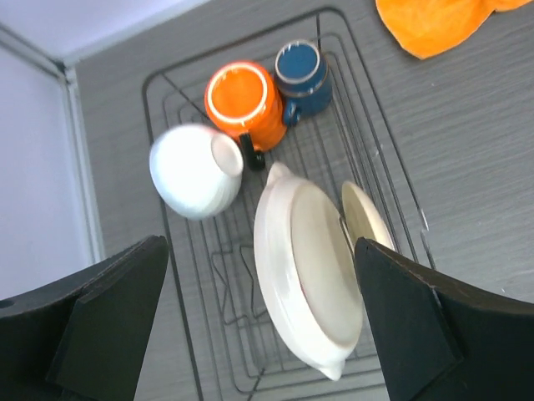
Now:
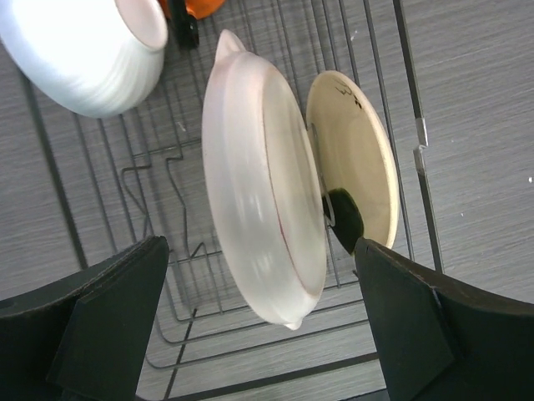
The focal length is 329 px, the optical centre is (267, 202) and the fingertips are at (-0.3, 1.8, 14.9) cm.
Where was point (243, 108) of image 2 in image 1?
[278, 212]
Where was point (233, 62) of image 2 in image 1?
[276, 184]
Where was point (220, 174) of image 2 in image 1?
[262, 253]
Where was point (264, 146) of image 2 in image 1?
[290, 235]
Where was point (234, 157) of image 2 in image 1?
[271, 242]
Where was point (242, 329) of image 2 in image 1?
[299, 384]
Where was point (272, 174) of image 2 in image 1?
[297, 253]
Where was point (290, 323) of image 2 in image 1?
[325, 368]
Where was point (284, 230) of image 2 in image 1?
[306, 290]
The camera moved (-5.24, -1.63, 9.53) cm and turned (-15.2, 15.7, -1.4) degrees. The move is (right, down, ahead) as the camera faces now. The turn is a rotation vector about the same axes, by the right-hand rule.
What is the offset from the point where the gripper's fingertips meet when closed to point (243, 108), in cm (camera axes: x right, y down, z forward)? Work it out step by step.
In image 1: (278, 212)
Lens distortion: small
Corrected for the turn = (278, 212) rotated by (15.2, -15.7, 1.4) degrees = (186, 121)
Disparity in x = 186 - 243 = -57 px
Pixels from centre = 186 - 267 = -81 px
Depth = (focal length * move right - pixels from centre * move ahead) / disparity = (329 * (-5.24) - (-81) * 9.53) / (-57) = (-1723.96 - (-771.93)) / (-57) = -952.03 / (-57) = 16.7 cm
Right of the camera = (x - centre x) * depth / focal length = (243 - 267) * 16.7 / 329 = -1.2 cm
Down from the camera = (y - centre y) * depth / focal length = (108 - 202) * 16.7 / 329 = -4.8 cm
From the fingertips = (right, down, depth) - fingertips = (-1.2, -4.8, 16.7) - (-0.3, 1.8, 14.9) = (-0.9, -6.6, 1.8) cm
Between the fingers? no
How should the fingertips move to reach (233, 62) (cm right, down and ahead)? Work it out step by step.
In image 1: (276, 184)
Lens distortion: small
Corrected for the turn = (276, 184) rotated by (15.2, -15.7, 1.4) degrees = (183, 89)
Disparity in x = 183 - 233 = -50 px
Pixels from centre = 183 - 267 = -84 px
Depth = (focal length * move right - pixels from centre * move ahead) / disparity = (329 * (-5.24) - (-84) * 9.53) / (-50) = (-1723.96 - (-800.52)) / (-50) = -923.44 / (-50) = 18.5 cm
Right of the camera = (x - centre x) * depth / focal length = (233 - 267) * 18.5 / 329 = -1.9 cm
Down from the camera = (y - centre y) * depth / focal length = (62 - 202) * 18.5 / 329 = -7.9 cm
From the fingertips = (right, down, depth) - fingertips = (-1.9, -7.9, 18.5) - (-0.3, 1.8, 14.9) = (-1.6, -9.7, 3.6) cm
Between the fingers? no
